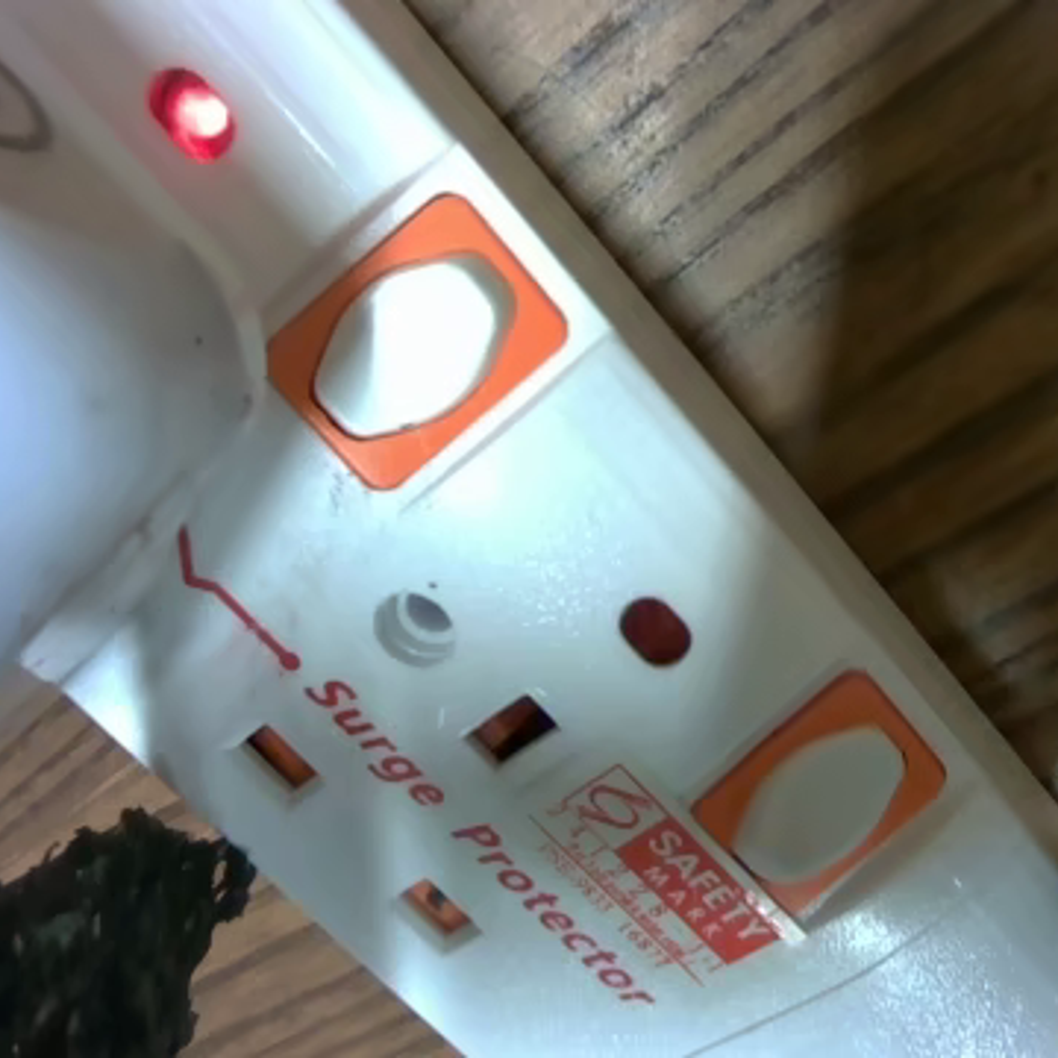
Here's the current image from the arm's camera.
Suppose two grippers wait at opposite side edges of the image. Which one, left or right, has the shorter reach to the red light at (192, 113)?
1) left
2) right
1)

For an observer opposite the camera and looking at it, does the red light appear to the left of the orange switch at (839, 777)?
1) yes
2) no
2)

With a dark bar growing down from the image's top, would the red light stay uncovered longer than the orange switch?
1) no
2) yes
1)

